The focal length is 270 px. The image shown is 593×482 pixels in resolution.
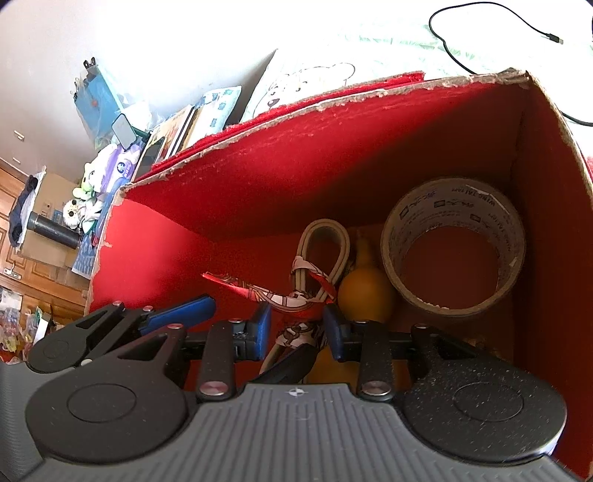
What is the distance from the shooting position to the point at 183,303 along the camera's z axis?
16.5 centimetres

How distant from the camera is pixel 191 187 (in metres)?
0.188

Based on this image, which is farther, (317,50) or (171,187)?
(317,50)

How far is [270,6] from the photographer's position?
1.192ft

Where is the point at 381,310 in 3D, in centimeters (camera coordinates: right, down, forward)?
(5.1, 4.3, 16.1)

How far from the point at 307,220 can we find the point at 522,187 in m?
0.161

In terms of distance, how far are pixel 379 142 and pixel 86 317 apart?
0.200 meters

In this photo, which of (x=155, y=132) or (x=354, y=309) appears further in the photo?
(x=155, y=132)

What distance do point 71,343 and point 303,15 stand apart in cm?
54.7

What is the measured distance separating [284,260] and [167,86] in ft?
2.004

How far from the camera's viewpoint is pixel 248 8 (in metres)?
0.369

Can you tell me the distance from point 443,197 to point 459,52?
0.250 meters

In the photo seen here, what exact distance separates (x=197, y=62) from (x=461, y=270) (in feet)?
2.095

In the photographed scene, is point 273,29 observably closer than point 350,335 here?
No

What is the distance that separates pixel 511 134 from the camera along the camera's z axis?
10.1 cm

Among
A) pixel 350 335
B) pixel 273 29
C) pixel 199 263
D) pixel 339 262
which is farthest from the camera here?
pixel 273 29

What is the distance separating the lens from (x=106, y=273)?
182mm

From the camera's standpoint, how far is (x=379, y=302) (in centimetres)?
16.1

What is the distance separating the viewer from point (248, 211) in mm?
219

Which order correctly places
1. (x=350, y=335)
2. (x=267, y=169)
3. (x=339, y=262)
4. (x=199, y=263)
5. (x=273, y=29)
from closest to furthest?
1. (x=350, y=335)
2. (x=267, y=169)
3. (x=339, y=262)
4. (x=199, y=263)
5. (x=273, y=29)

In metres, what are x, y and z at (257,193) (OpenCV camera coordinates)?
(-0.029, -0.032, 0.192)

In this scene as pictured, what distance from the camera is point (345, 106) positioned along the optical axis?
4.41 inches

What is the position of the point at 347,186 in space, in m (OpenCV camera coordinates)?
(0.031, -0.034, 0.172)
